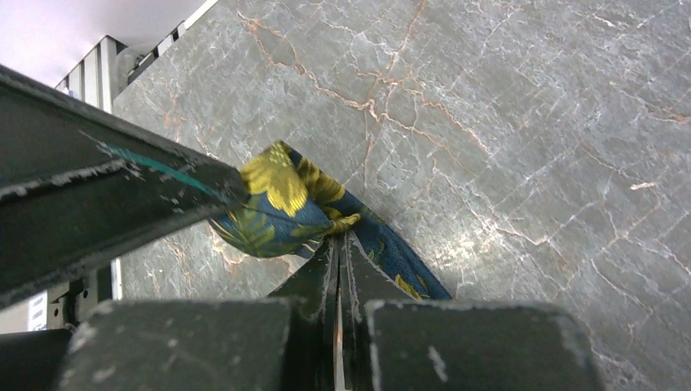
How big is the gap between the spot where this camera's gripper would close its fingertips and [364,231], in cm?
1.1

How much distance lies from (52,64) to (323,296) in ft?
1.505

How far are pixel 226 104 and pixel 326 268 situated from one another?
0.185 meters

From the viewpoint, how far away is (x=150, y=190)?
0.335 feet

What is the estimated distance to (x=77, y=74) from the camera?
1.236ft

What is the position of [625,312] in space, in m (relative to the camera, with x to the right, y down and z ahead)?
(0.096, 0.039, 0.119)

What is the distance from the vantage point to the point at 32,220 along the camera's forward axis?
85 mm

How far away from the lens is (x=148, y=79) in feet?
1.001

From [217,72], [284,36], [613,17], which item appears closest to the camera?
[613,17]

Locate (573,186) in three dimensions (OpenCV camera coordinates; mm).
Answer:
(88, -4, 134)

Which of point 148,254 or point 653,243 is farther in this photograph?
point 148,254

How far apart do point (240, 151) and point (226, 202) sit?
4.79 inches

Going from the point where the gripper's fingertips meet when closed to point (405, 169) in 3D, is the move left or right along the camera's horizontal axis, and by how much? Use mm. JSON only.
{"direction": "right", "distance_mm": 31}

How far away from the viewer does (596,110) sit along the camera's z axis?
13.6 centimetres

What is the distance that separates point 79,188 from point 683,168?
7.39 inches

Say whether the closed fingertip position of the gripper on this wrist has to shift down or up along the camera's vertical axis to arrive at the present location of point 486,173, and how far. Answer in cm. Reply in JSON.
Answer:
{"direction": "up", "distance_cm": 2.6}

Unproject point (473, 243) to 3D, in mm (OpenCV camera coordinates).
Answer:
(54, 20, 147)

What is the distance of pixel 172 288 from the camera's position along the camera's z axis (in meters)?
0.231

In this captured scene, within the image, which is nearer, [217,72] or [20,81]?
[20,81]

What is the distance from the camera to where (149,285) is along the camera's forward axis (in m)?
0.243

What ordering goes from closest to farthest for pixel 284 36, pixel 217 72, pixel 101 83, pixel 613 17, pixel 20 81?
pixel 20 81 → pixel 613 17 → pixel 284 36 → pixel 217 72 → pixel 101 83

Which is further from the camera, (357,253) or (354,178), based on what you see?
(354,178)

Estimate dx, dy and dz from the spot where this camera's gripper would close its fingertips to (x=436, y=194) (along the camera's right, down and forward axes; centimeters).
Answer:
(4.3, -1.8, 1.0)

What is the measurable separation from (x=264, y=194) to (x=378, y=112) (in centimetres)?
9.0

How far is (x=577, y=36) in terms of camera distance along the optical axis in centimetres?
14.5

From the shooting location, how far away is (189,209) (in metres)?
0.108

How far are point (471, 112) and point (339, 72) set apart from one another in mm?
81
